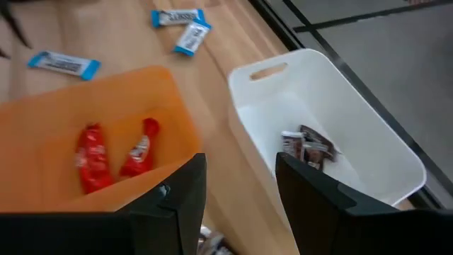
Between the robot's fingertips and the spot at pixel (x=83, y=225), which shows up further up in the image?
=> The robot's fingertips.
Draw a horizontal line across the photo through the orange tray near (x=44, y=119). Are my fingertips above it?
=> No.
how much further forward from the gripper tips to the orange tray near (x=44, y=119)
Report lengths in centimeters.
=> 14.4 cm.
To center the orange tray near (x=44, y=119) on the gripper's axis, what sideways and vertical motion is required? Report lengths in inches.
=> 8.4 in left / 1.1 in down.
